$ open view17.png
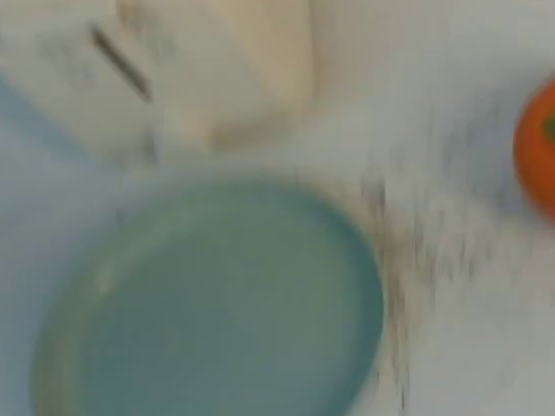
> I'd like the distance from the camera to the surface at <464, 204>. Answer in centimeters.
47.0 centimeters
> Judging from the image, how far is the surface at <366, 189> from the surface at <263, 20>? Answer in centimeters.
10.5 centimeters
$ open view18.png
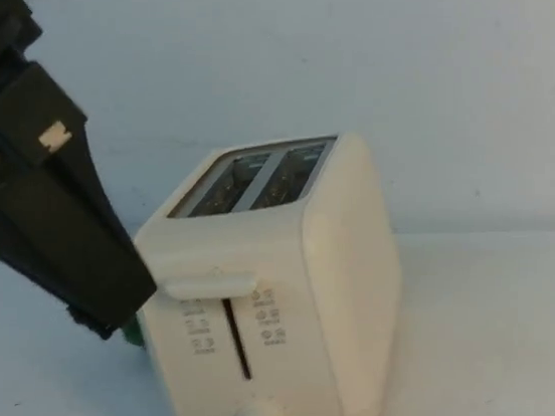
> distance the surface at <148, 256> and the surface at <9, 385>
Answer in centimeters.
33.5 centimeters
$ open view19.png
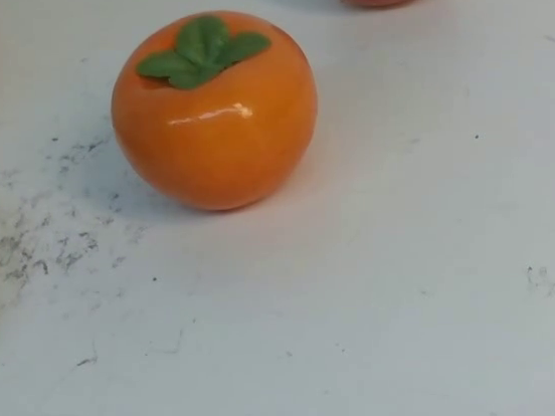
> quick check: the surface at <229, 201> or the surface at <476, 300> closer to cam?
The surface at <476, 300>
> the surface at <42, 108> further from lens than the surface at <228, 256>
Yes
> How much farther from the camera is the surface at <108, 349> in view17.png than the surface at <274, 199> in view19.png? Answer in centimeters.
8.2 centimeters
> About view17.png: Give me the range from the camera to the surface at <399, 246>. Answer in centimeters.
47.3 centimeters
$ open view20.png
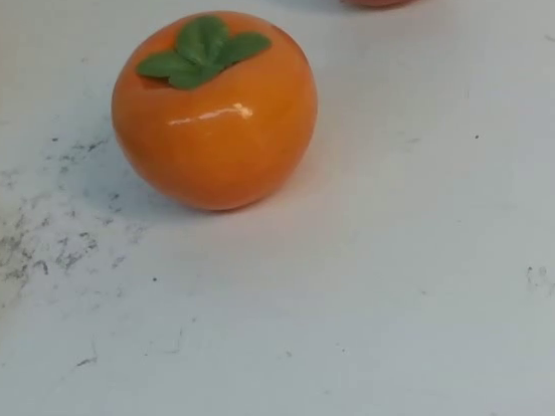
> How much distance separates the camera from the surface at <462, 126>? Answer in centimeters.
40.6 centimeters
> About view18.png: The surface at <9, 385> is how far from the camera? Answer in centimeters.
79.6 centimeters
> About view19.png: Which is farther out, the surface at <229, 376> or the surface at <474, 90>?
The surface at <474, 90>
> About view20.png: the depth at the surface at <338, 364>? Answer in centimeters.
31.0 centimeters
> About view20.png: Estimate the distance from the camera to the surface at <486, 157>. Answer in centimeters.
38.2 centimeters
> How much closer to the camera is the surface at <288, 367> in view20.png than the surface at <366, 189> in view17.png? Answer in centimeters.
19.0 centimeters
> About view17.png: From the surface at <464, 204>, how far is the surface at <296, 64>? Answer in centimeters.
12.6 centimeters
